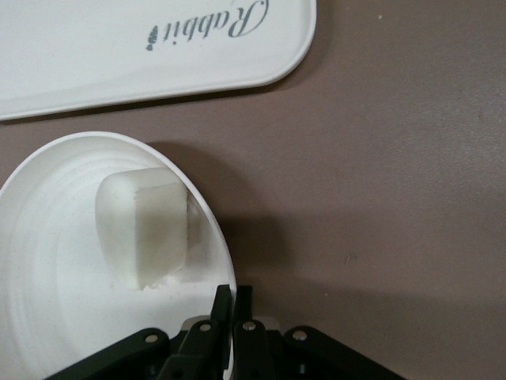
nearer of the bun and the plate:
the bun
